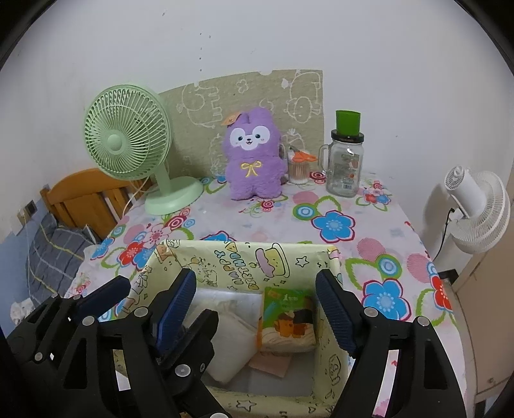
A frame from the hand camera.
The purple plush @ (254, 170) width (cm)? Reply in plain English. A grasp on the purple plush @ (254, 170) requires a jaw opening of about 11.9 centimeters.
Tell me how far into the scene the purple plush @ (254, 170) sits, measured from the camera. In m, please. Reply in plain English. The range from the camera to the purple plush @ (254, 170) is 0.414 meters.
